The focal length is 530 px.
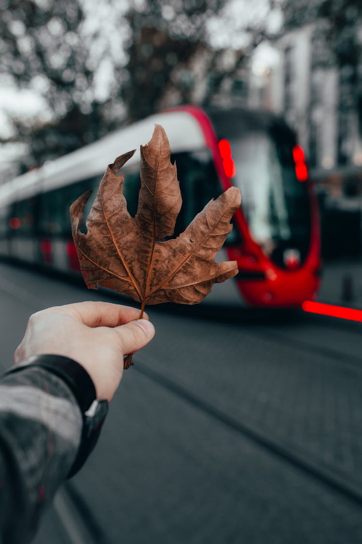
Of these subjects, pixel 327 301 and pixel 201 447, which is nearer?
pixel 201 447

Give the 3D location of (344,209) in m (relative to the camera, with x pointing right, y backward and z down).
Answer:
(5.87, -19.11, -2.23)

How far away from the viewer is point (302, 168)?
22.3 feet

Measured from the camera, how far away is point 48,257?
6438 mm

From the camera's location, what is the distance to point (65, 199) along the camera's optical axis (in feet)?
10.8

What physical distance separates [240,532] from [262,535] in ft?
0.40

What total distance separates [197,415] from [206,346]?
2274mm

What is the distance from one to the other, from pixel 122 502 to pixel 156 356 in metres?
3.15

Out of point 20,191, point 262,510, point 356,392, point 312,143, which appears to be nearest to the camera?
point 262,510

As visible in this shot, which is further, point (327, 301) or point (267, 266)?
point (327, 301)

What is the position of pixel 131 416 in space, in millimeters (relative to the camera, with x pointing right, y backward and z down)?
(-428, -4562, 1235)

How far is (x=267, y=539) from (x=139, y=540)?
70cm

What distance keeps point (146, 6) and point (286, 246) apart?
29.8ft

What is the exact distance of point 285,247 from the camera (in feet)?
22.0

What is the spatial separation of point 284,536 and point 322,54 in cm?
1298

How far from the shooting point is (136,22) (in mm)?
13453

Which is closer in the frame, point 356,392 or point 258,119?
point 356,392

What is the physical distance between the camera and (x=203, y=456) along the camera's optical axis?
3826 millimetres

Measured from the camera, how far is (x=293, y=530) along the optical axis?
2977 mm

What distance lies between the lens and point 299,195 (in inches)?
269

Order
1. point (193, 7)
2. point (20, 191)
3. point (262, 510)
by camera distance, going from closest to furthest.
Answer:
point (262, 510) < point (20, 191) < point (193, 7)

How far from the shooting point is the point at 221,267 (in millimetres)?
502

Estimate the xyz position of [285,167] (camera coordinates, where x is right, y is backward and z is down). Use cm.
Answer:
(125, -637, -125)
